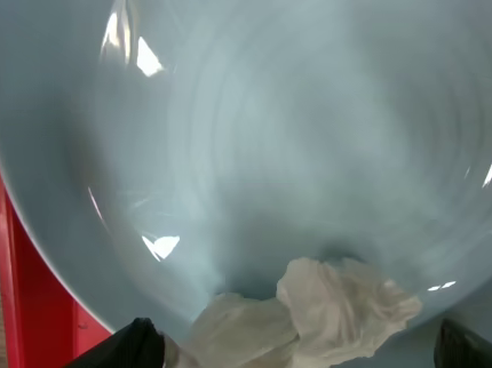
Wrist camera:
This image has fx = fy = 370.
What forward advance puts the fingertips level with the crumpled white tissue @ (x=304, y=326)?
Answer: ~0.9 centimeters
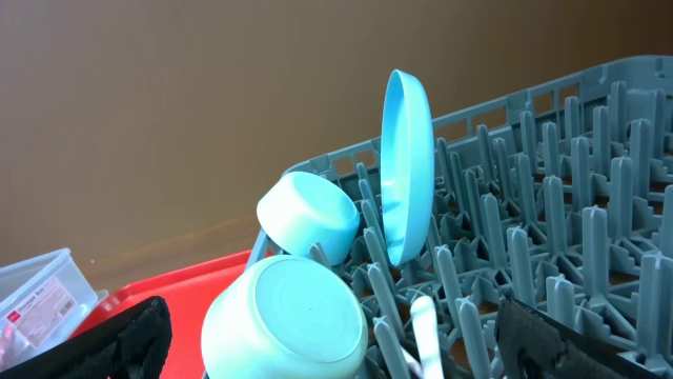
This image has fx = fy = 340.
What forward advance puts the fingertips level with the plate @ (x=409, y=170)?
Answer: ~16.7 centimeters
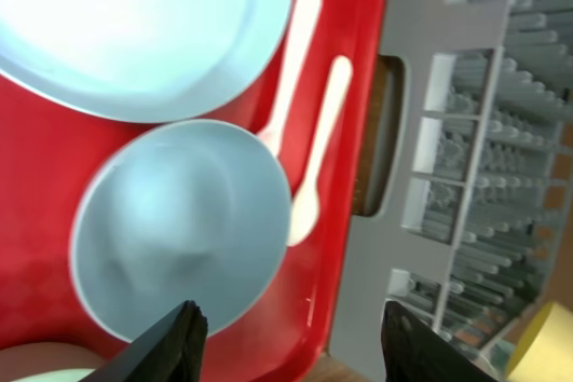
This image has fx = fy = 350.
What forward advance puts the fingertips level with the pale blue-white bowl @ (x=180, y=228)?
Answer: ~11.7 centimeters
